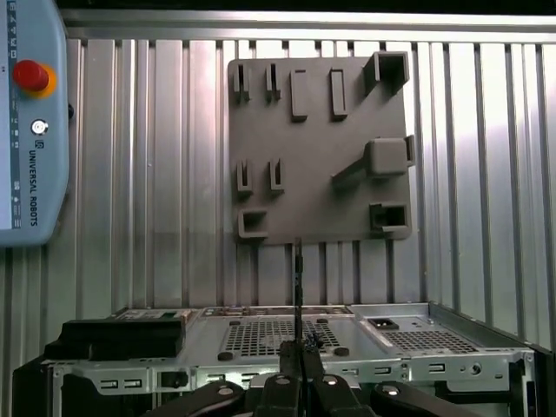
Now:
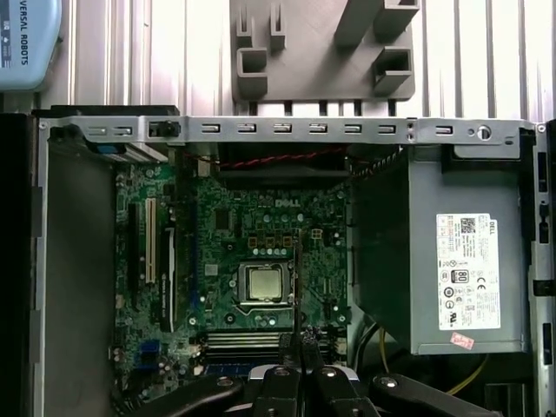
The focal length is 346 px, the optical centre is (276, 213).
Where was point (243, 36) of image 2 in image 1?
[244, 190]
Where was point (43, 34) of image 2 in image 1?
[51, 196]
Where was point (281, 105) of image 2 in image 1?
[282, 248]
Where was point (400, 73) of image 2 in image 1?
[397, 227]
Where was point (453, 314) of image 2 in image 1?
out of view
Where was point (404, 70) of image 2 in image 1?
[400, 225]
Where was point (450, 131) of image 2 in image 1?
[442, 368]
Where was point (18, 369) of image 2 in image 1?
out of view
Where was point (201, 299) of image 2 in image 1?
out of view
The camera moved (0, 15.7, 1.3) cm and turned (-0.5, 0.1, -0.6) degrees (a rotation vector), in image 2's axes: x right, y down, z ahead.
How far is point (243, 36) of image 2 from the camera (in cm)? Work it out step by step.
Match in image 1: (244, 190)
Lens distortion: small
Corrected for the turn = (244, 190) rotated by (0.5, -0.1, 0.6) degrees = (244, 187)
Parallax in y = 187 - 36 = 151 px
Pixels from centre = 187 - 213 = -26 px
Depth = (focal length * move down - pixels from centre * move ahead) / parallax = (346 * 15.7 - (-26) * 1.3) / 151 = (5432.2 - (-33.8)) / 151 = 5466 / 151 = 36.2 cm
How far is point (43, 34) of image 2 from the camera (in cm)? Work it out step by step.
Match in image 1: (51, 196)
Lens distortion: small
Corrected for the turn = (51, 196) rotated by (0.5, -0.1, 0.6) degrees = (50, 191)
Parallax in y = 191 - 34 = 157 px
Pixels from centre = 191 - 213 = -22 px
Depth = (focal length * move down - pixels from centre * move ahead) / parallax = (346 * 15.7 - (-22) * 1.3) / 157 = (5432.2 - (-28.6)) / 157 = 5460.8 / 157 = 34.8 cm
